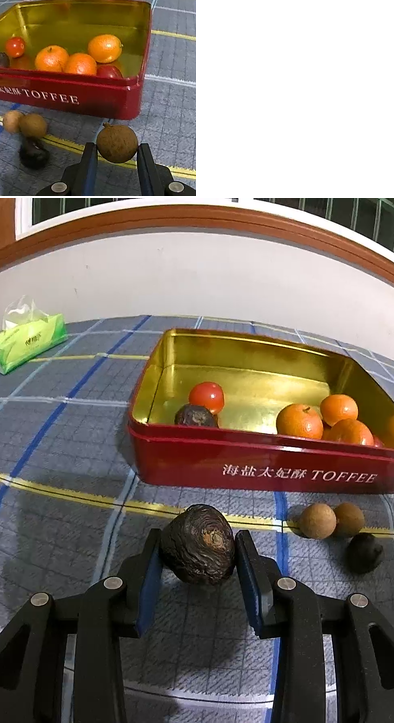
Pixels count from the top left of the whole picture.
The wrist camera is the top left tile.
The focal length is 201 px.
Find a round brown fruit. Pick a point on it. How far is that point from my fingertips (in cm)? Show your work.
Where the fingertips would meet: pixel (118, 153), depth ≈ 12.9 cm
Round brown fruit: pixel (117, 143), depth ≈ 11.1 cm
Forward = object depth - fingertip depth = 11.1 - 12.9 = -1.8 cm
Right of the fingertips ≈ -0.1 cm
Down from the fingertips ≈ -1.1 cm
Total distance = sqrt(forward^2 + right^2 + down^2) = sqrt((-1.8)^2 + (-0.1)^2 + (-1.1)^2) = 2.1 cm
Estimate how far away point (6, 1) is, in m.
0.46
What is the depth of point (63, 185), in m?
0.08
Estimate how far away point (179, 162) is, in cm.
15.7
